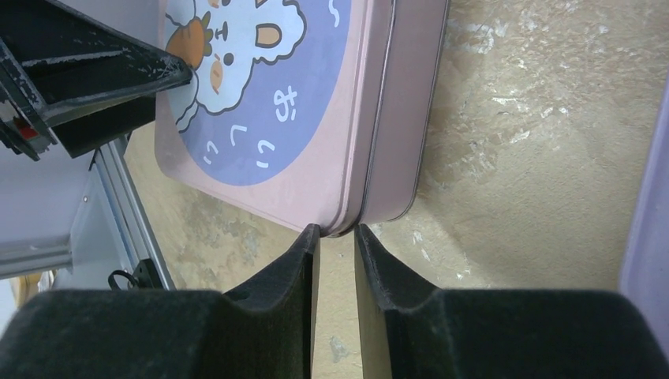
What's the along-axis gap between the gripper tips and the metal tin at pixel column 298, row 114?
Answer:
1.5 inches
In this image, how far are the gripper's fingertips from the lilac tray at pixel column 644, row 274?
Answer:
4.7 inches
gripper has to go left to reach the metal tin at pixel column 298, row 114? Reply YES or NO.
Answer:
YES
